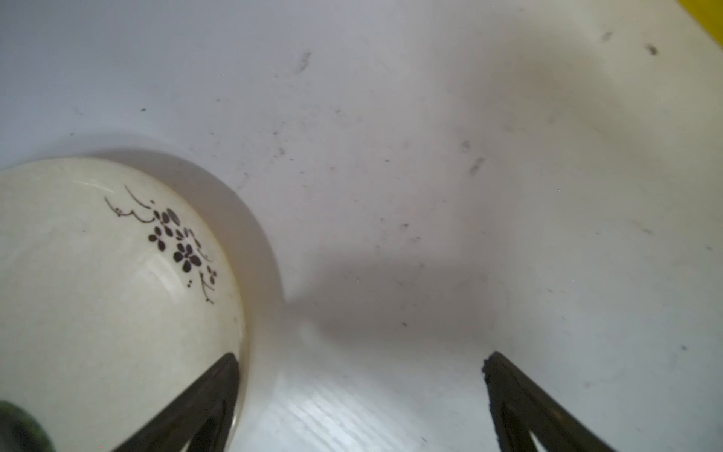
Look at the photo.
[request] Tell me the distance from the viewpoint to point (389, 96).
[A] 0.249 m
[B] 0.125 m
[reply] B
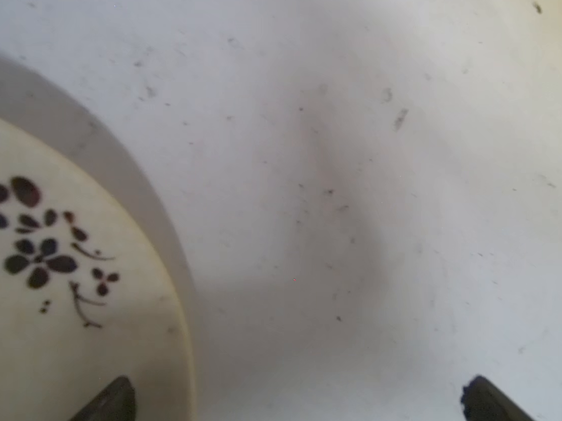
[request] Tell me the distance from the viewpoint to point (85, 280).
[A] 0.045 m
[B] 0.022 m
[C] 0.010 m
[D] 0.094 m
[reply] D
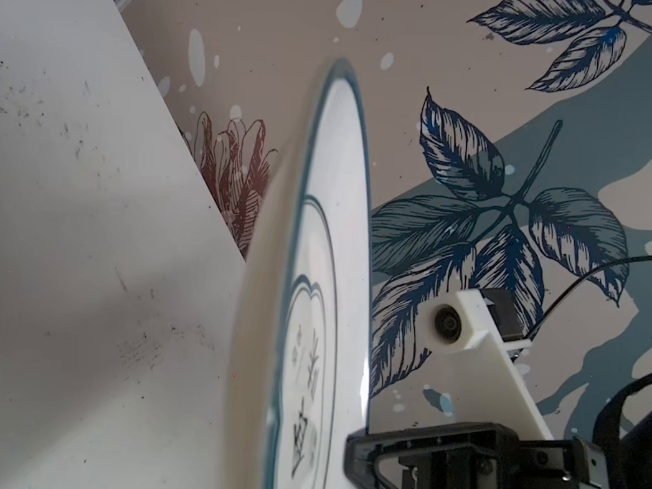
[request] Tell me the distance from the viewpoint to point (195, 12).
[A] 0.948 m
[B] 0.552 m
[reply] B
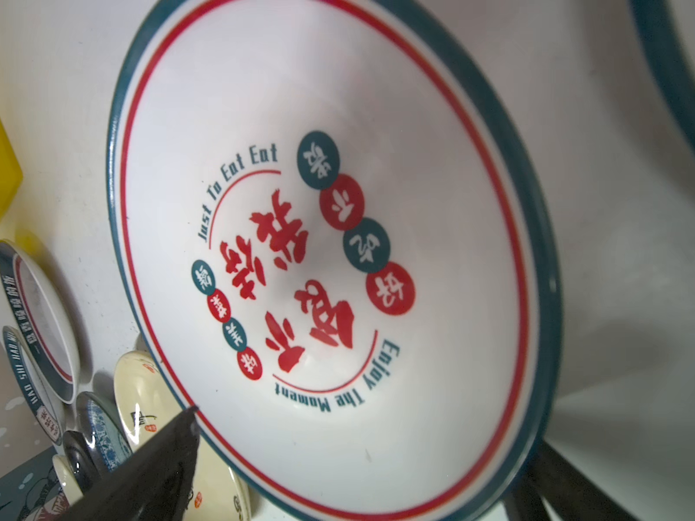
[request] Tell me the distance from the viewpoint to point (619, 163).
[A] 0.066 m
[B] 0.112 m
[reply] A
